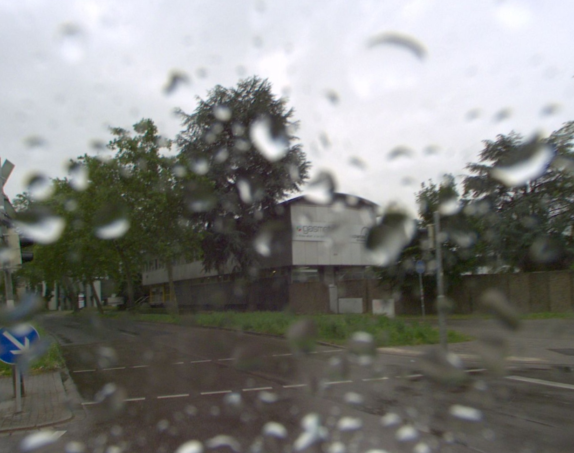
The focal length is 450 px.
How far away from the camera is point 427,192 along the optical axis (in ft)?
86.9

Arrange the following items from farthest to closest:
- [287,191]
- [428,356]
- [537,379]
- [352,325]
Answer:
[287,191], [352,325], [428,356], [537,379]

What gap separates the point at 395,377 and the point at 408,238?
18.7 m

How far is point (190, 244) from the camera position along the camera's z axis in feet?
89.7

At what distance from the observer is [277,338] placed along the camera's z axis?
50.6ft

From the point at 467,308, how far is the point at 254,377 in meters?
21.9

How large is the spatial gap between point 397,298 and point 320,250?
8.58 metres

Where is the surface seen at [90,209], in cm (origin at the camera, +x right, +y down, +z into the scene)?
(-1599, -130, 3640)

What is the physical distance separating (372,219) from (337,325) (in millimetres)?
27700

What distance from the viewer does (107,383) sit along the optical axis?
632 cm

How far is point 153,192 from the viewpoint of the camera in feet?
86.5

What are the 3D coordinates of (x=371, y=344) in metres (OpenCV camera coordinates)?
(2.31, 3.22, 12.28)

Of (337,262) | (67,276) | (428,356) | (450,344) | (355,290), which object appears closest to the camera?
(67,276)

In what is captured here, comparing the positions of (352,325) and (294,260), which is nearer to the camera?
(352,325)

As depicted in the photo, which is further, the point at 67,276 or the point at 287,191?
the point at 287,191

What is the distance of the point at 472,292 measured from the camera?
1073 inches

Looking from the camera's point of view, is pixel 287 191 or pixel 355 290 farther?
pixel 287 191

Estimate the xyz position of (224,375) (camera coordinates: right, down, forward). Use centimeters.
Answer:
(-127, 294, 870)

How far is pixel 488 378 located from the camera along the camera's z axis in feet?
24.5

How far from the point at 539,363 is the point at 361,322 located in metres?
6.65

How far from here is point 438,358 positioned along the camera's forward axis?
985cm

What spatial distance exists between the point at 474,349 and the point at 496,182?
4446cm

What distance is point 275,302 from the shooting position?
37.9m
